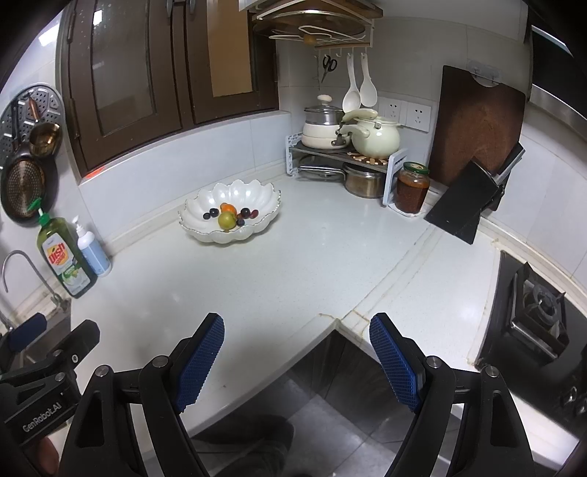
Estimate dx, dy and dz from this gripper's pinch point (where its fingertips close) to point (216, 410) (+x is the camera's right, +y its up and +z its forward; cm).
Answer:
(-11.9, -19.6, 12.9)

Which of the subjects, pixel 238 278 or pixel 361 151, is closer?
pixel 238 278

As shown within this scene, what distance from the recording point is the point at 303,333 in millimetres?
363

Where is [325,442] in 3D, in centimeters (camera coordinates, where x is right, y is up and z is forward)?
(13.0, -87.2, 75.9)

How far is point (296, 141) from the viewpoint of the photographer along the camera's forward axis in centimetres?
77.1

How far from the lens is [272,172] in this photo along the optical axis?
84.2 cm

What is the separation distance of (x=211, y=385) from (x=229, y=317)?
0.13 metres

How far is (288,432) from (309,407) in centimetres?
16.6

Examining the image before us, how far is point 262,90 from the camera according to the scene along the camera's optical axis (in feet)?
2.27

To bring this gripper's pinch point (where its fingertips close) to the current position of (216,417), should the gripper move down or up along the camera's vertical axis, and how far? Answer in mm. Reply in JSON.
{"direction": "down", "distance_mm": 212}

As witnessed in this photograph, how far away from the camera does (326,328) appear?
36.8 cm

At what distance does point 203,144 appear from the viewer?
0.61 meters

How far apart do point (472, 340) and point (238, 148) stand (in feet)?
2.78

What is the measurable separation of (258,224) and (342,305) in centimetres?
25.5

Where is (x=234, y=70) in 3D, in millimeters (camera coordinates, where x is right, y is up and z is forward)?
(-220, 637, 582)

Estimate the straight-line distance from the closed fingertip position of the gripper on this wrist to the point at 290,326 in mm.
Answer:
260

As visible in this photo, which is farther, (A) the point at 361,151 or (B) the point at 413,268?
(A) the point at 361,151

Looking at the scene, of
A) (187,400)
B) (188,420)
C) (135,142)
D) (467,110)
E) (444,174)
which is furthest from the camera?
(444,174)

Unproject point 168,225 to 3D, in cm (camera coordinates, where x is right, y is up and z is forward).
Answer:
(-40.8, 8.6, 63.2)

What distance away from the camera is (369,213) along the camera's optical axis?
639 mm

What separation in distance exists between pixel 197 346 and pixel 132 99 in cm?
74.6

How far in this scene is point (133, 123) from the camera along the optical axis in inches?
18.09

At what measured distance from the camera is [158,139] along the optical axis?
54.6 centimetres

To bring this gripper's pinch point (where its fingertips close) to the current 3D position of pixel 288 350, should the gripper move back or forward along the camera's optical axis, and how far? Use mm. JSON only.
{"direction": "forward", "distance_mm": 209}

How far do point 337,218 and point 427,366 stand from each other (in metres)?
0.57

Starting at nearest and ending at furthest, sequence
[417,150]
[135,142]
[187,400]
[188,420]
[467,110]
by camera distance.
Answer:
[187,400] < [188,420] < [467,110] < [135,142] < [417,150]

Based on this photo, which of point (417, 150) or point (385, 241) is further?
point (417, 150)
